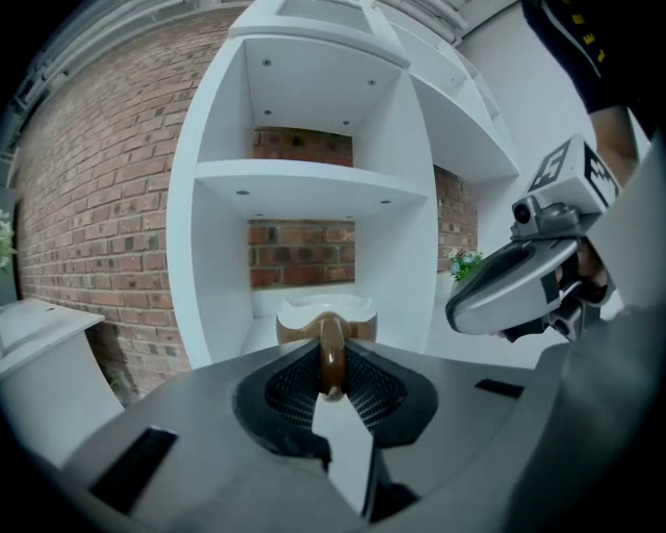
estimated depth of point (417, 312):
7.9 in
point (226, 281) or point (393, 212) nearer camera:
Point (226, 281)
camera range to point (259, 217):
11.7 in
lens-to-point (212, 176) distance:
4.3 in
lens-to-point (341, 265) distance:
18.9 in
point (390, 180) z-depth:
6.3 in
